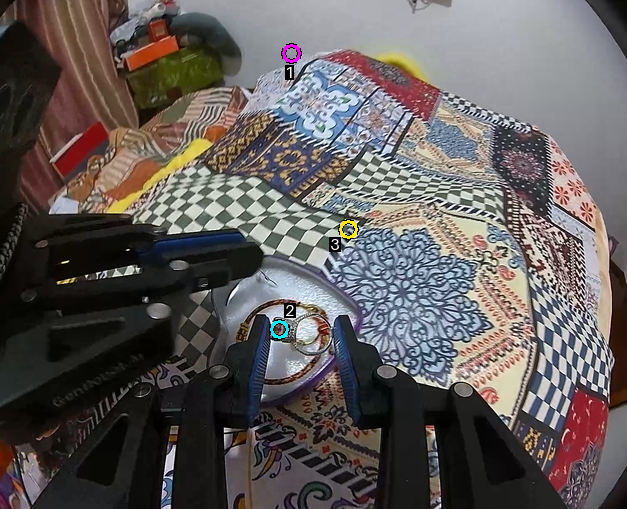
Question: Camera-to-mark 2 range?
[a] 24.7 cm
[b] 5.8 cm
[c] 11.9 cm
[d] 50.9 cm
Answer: c

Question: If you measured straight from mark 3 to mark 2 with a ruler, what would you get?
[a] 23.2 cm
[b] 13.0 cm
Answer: b

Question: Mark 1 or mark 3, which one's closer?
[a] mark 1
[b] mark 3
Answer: b

